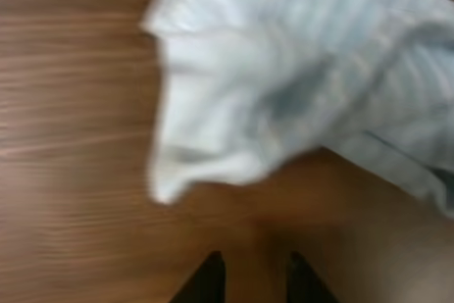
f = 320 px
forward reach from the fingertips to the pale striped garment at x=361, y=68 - 62 millimeters
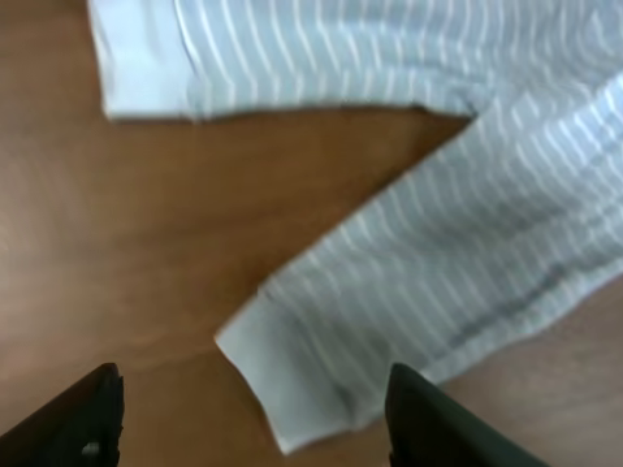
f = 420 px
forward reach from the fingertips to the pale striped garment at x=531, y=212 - 124 millimeters
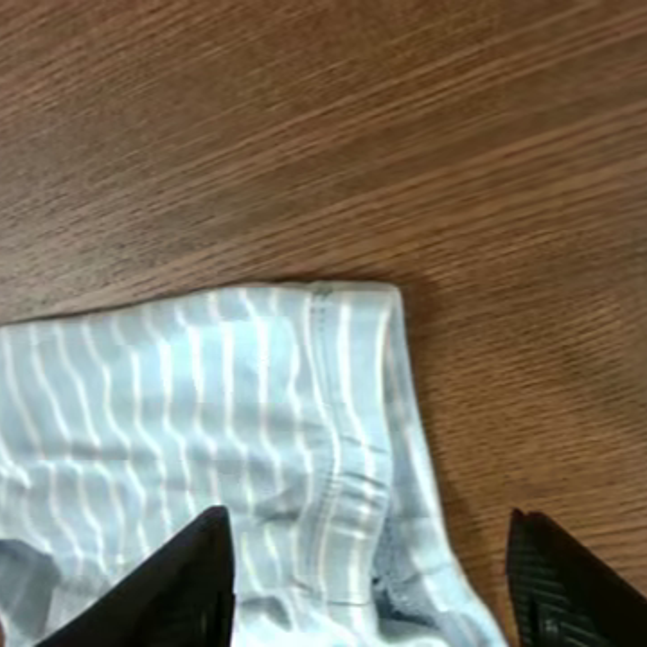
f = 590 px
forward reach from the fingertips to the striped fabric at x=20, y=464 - 85 millimeters
